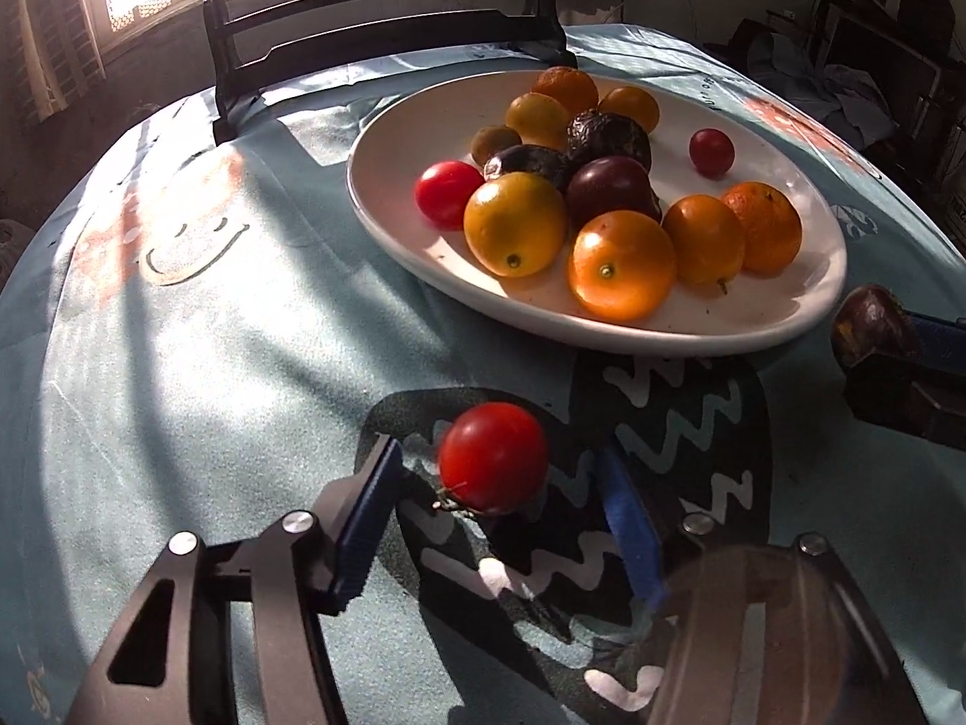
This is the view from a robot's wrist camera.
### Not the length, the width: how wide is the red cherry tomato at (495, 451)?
1.1 inches.

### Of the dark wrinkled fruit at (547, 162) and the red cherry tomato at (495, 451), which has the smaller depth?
The red cherry tomato.

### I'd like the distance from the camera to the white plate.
8.9 inches.

